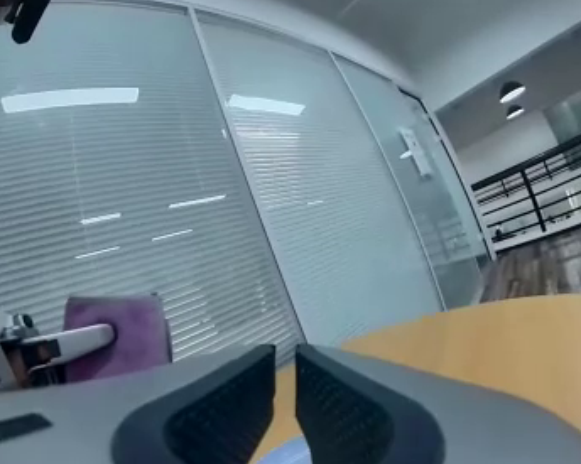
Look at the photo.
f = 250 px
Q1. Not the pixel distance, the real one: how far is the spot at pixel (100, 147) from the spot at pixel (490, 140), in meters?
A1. 8.346 m

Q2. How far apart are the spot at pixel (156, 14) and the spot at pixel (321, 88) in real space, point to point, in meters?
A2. 1.006 m

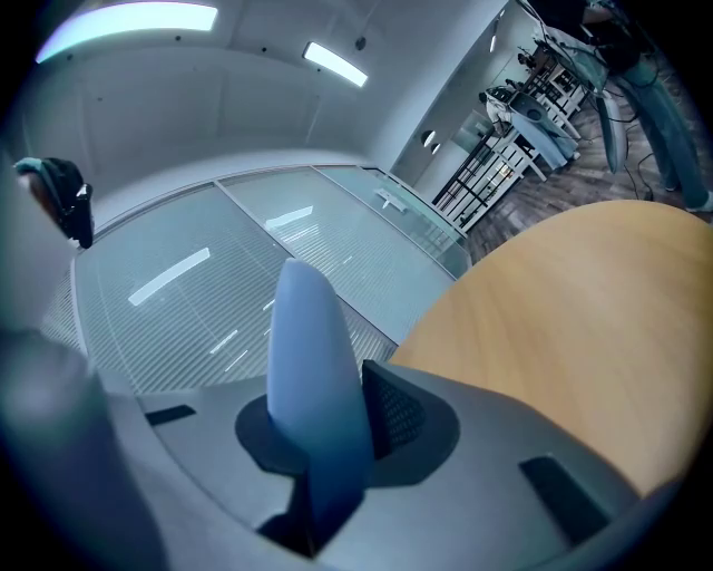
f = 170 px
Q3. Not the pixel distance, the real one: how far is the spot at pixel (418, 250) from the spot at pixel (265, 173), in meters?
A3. 1.611 m

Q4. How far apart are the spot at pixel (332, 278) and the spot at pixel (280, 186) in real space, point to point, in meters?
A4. 0.963 m

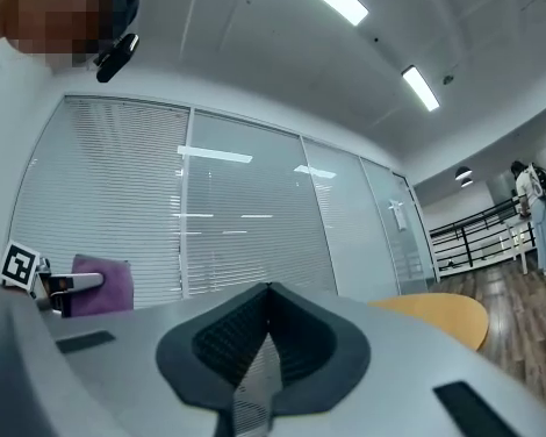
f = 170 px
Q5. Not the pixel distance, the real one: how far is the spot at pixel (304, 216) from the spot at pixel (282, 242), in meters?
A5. 0.318 m

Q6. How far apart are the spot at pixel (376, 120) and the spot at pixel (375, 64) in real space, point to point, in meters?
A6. 1.312 m

